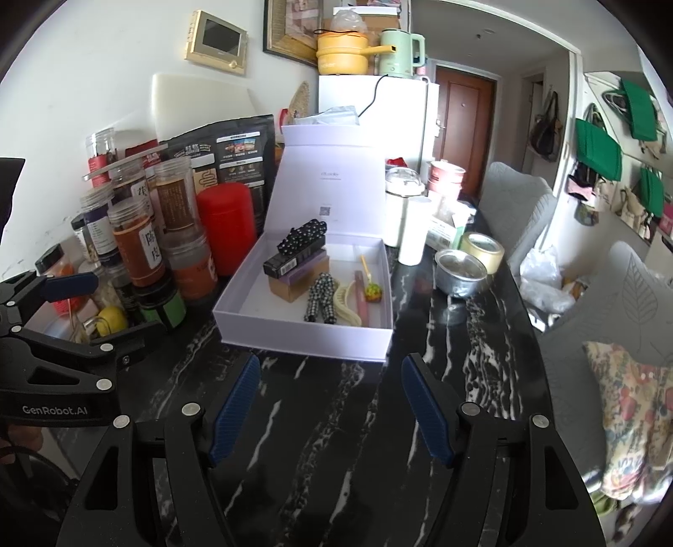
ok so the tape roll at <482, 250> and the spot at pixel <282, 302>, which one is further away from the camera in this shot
The tape roll at <482, 250> is more distant.

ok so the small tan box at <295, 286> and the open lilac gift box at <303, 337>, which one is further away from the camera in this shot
The small tan box is more distant.

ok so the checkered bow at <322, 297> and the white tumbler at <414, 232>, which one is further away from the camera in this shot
The white tumbler is more distant.

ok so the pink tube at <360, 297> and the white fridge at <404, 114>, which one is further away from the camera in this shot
The white fridge is more distant.

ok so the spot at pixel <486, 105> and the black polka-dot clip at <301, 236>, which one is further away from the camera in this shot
The spot at pixel <486, 105> is more distant.

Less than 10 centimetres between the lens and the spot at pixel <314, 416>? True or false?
False.

